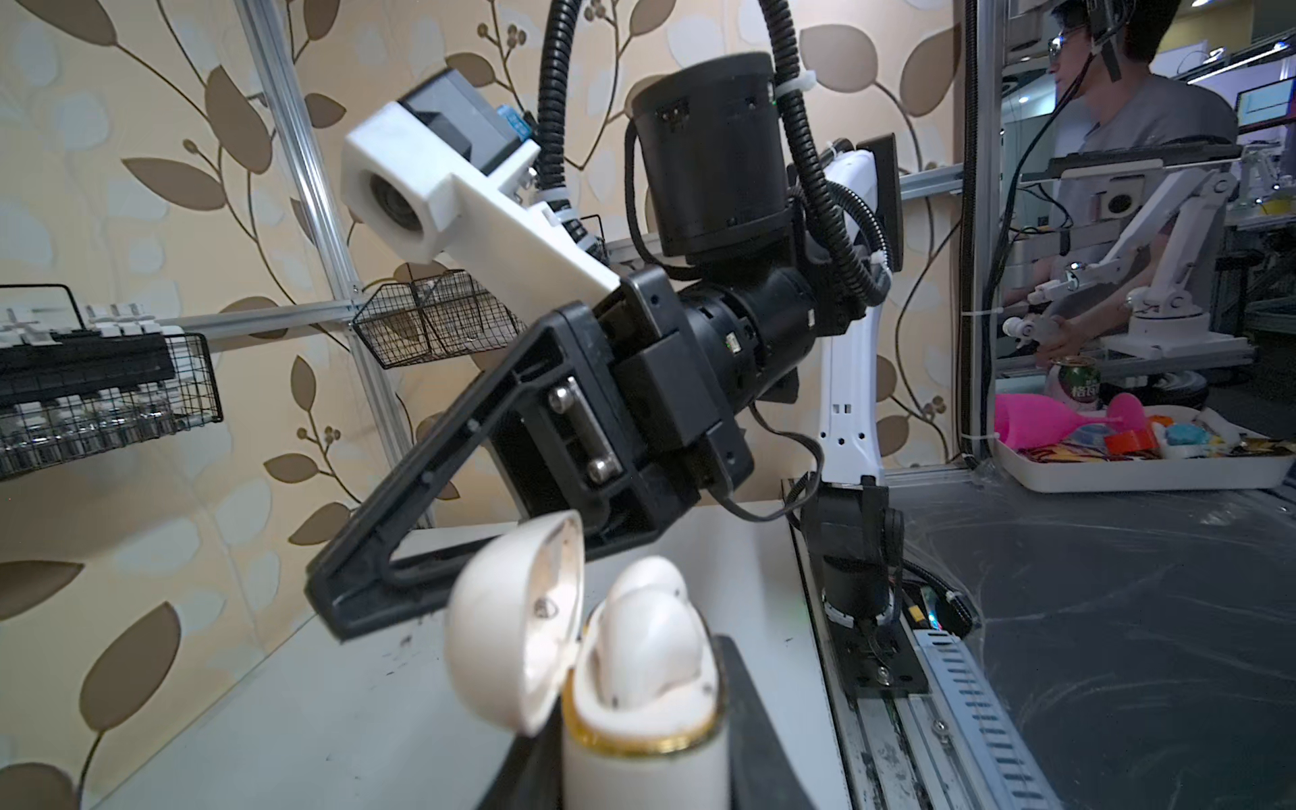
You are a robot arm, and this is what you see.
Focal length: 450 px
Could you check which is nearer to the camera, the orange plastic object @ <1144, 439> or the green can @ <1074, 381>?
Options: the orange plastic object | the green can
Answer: the orange plastic object
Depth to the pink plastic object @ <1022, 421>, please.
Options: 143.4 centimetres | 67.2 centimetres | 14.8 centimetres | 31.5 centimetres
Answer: 67.2 centimetres
